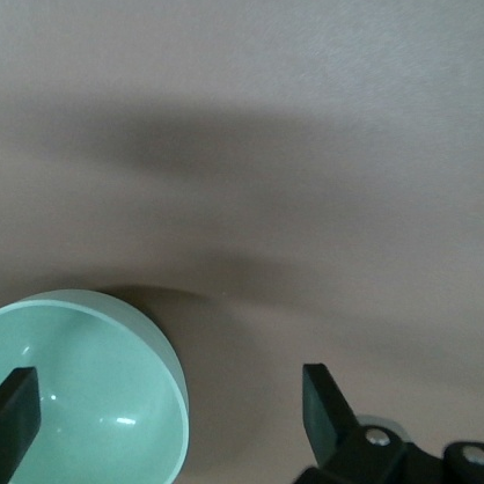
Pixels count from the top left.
Give the end-effector-frame move to the green bowl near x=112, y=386, all three parts. Measure in inches. Leave out the unit. Positive means right and down and forward.

[-1.8, 2.7, 4.6]

